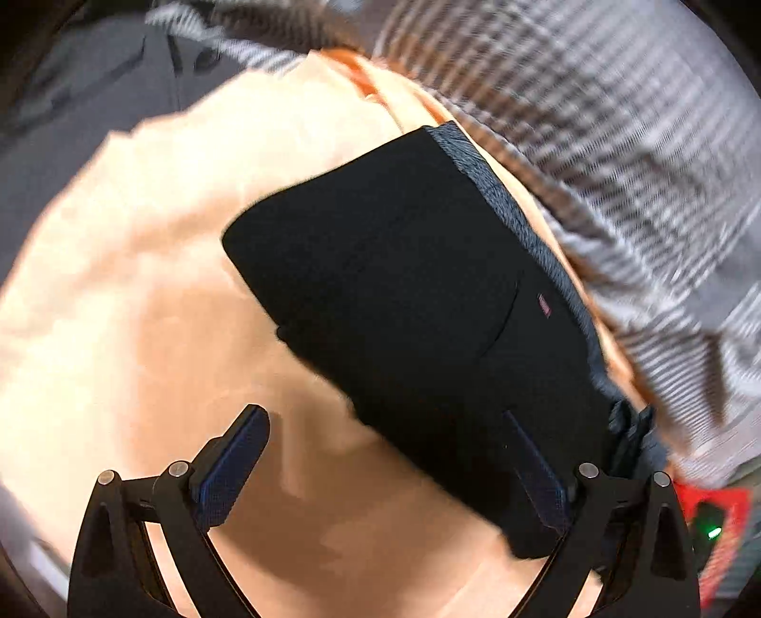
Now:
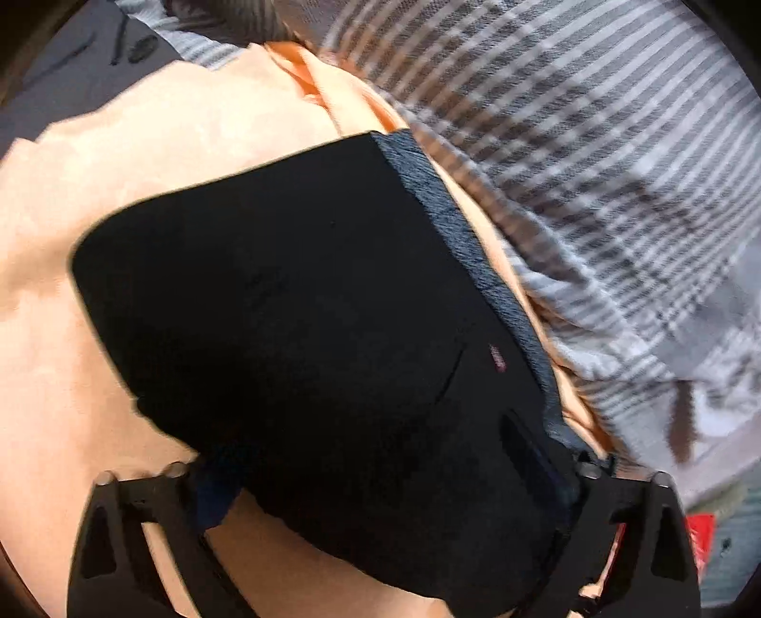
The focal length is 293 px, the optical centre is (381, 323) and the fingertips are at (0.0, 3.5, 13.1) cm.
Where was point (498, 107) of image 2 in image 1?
[527, 99]
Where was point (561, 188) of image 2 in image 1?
[585, 162]
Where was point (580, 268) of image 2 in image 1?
[608, 229]
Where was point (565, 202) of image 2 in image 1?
[589, 173]
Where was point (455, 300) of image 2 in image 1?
[508, 258]
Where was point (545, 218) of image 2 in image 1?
[575, 187]
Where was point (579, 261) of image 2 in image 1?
[607, 222]
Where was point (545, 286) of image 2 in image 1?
[580, 246]
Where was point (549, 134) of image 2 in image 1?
[570, 118]
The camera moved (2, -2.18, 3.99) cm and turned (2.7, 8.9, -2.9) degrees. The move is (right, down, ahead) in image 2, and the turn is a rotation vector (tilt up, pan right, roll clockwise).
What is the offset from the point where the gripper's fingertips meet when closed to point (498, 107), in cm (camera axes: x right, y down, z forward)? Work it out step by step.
Same point in image 1: (527, 99)
Lens distortion: too large to triangulate
Estimated depth: about 13.2 cm
Right of the camera: about 7.2 cm
Down from the camera: about -13.2 cm
From the fingertips = (right, down, depth) - fingertips = (7.2, -13.2, 13.2) - (0.0, 3.5, 13.1) = (7.2, -16.7, 0.1) cm
Between the fingers? no
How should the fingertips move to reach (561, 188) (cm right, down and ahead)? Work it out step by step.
Same point in image 1: (585, 162)
Lens distortion: too large to triangulate
Estimated depth: about 16.0 cm
Right of the camera: about 12.6 cm
Down from the camera: about -9.4 cm
From the fingertips = (right, down, depth) - fingertips = (12.6, -9.4, 16.0) - (0.0, 3.5, 13.1) = (12.6, -12.9, 2.9) cm
Between the fingers? no
